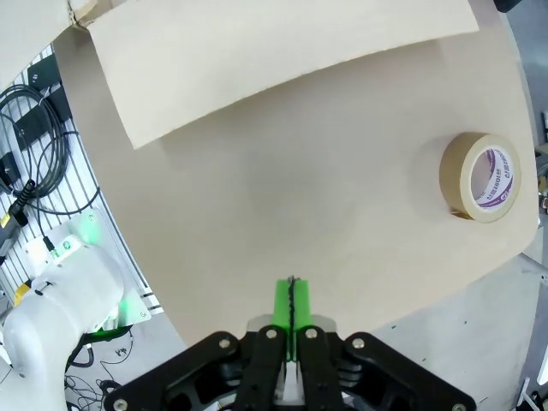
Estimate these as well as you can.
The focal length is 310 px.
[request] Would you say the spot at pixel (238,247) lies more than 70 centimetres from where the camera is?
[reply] nope
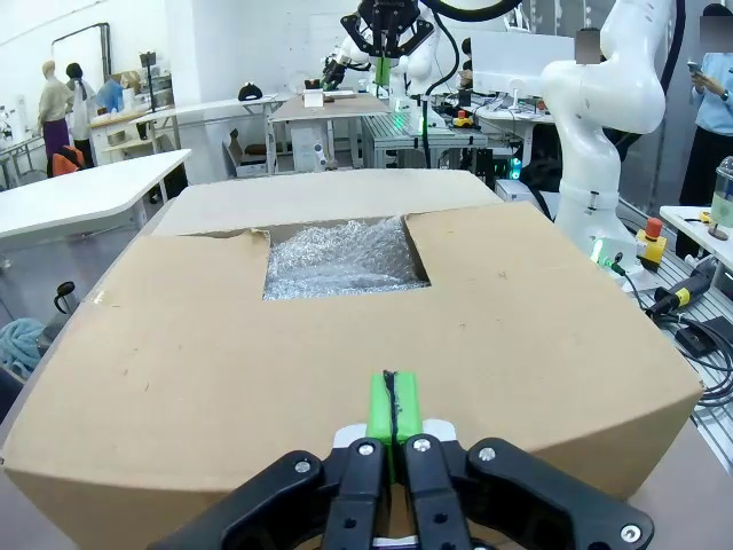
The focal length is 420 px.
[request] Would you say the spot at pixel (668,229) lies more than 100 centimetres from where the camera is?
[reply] yep
